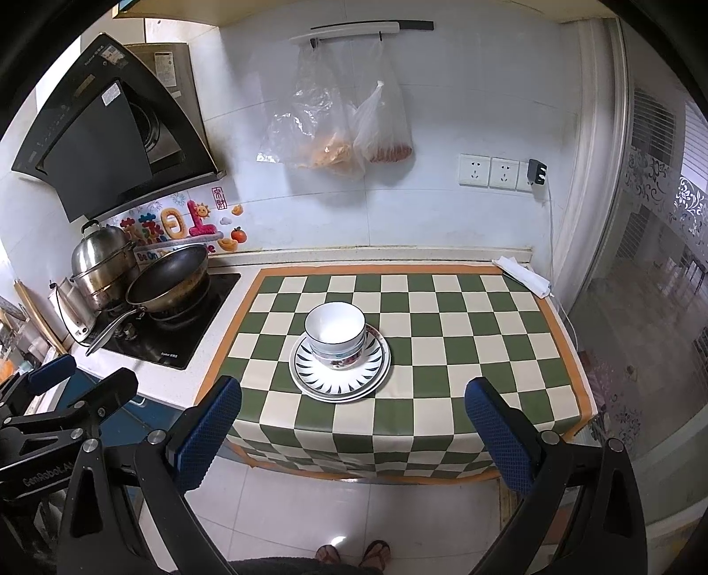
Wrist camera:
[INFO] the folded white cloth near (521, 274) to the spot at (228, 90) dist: 0.993 m.
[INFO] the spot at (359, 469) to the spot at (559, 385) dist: 0.518 m.
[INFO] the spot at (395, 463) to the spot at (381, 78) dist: 0.881 m.
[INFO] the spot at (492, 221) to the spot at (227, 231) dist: 0.867 m.
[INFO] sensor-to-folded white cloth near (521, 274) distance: 0.703 m.
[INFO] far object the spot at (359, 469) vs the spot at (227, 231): The spot at (227, 231).
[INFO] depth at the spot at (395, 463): 0.541 m.
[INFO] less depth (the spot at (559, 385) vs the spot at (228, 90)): The spot at (559, 385).
